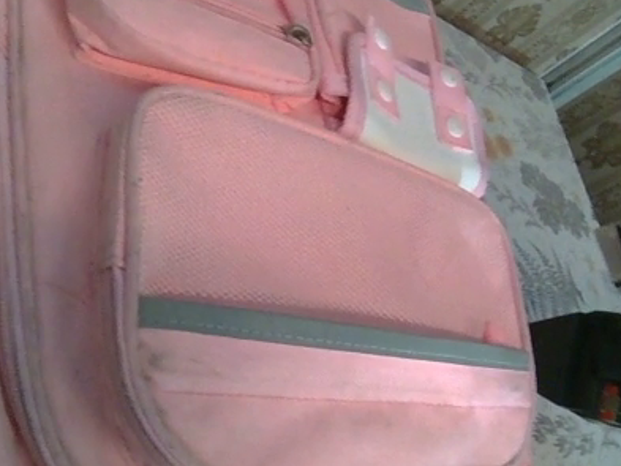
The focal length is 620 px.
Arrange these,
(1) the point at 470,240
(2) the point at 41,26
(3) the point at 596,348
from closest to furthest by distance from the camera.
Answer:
(2) the point at 41,26, (1) the point at 470,240, (3) the point at 596,348

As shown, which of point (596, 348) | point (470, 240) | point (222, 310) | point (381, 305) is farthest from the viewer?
point (596, 348)

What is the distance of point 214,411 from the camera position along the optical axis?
181mm

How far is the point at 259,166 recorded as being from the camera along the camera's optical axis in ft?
0.751

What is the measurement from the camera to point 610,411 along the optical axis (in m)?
0.350

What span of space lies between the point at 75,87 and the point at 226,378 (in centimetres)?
11.2

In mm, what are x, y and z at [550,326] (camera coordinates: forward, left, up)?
(393, -150, -59)

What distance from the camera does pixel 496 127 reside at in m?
0.707

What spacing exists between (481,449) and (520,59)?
0.745 metres

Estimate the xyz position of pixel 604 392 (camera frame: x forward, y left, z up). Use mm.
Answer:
(355, -167, -91)

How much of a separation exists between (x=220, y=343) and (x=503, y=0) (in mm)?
721

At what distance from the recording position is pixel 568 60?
0.903m

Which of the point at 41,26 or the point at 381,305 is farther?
the point at 381,305

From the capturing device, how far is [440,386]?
0.246 meters

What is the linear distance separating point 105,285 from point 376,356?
0.102m

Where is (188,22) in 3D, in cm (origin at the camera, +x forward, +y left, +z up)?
(24.6, 4.8, 8.2)

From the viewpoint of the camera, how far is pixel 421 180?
12.05 inches

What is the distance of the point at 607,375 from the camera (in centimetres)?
35.6

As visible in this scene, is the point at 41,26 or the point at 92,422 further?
the point at 41,26

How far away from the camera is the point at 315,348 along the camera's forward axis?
21.0 centimetres

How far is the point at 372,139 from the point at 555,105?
0.725 meters

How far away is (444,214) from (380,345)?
0.106 m

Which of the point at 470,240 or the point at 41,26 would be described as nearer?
the point at 41,26
